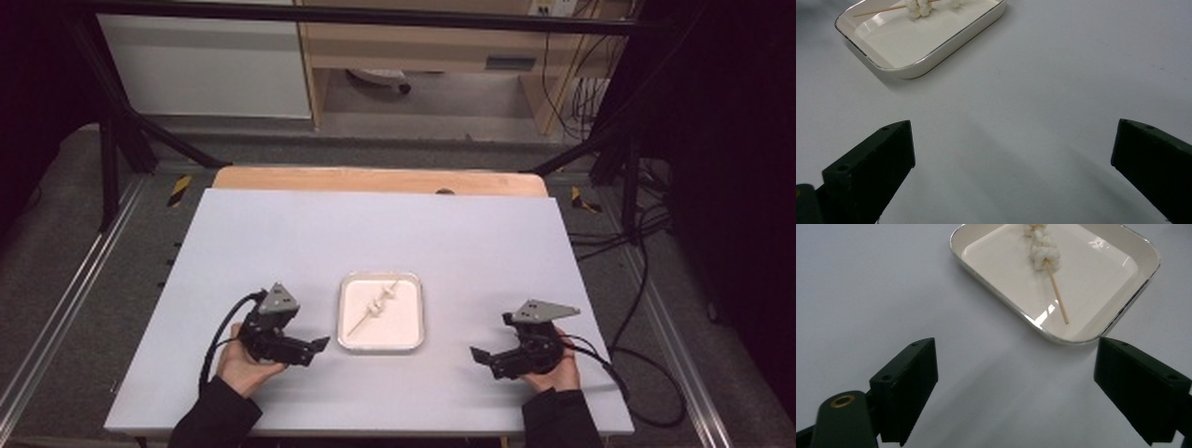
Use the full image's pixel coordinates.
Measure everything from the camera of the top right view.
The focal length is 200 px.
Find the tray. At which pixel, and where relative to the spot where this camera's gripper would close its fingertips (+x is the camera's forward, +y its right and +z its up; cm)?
[936,51], offset (5.1, -5.5, 5.5)

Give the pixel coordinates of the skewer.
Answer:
(914, 5)

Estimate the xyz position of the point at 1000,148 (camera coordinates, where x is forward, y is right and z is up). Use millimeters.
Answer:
(128, 4, -23)

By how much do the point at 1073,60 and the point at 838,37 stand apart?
25.8 cm

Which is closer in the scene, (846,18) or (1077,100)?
(1077,100)

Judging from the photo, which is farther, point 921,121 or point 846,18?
point 846,18

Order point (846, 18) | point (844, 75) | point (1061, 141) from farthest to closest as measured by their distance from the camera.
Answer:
point (846, 18) → point (844, 75) → point (1061, 141)

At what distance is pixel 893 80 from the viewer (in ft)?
0.58

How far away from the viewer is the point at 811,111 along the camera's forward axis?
0.17m

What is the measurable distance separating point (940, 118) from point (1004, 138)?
0.05 metres

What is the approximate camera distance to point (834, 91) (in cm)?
18.1

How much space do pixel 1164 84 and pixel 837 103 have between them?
252 mm

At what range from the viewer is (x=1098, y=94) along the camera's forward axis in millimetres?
140

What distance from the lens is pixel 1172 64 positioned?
0.476 ft

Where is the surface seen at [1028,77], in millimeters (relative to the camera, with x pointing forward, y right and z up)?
(157, 27, 26)

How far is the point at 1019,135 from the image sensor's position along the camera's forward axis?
5.15 inches

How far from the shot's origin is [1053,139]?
4.97 inches

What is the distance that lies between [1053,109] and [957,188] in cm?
7.9

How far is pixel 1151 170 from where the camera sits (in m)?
0.07
